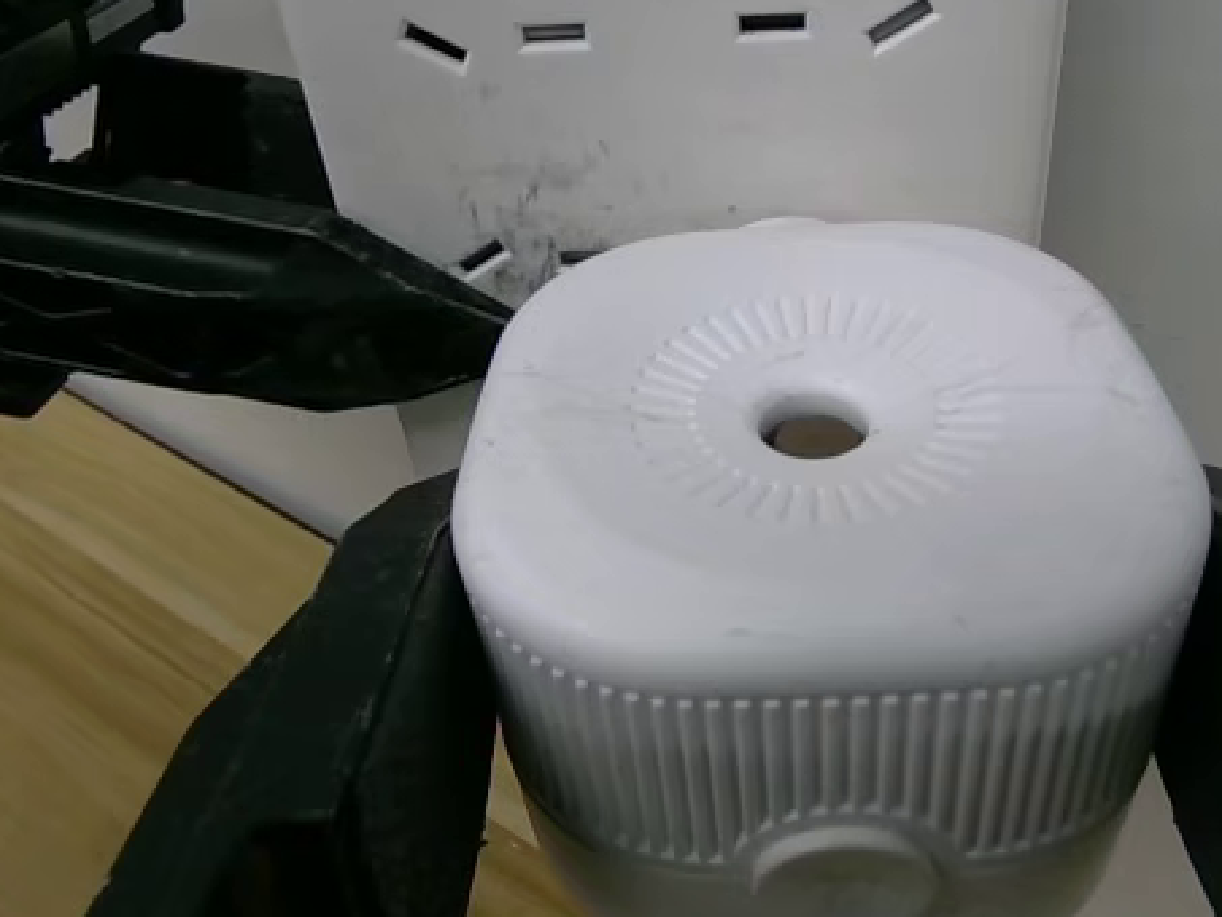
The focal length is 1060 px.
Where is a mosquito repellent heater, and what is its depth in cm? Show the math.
Position in the image: (824, 554)
Edges: (476, 621), (1188, 621)
Size in pixels = 1188 − 476 = 712 px
True size ≈ 4.9 cm
Depth = focal length × true size ÷ size in pixels = 1060 × 4.9 ÷ 712 = 7.3 cm
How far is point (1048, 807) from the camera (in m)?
0.073
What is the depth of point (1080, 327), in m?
0.091
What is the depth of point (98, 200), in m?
0.127
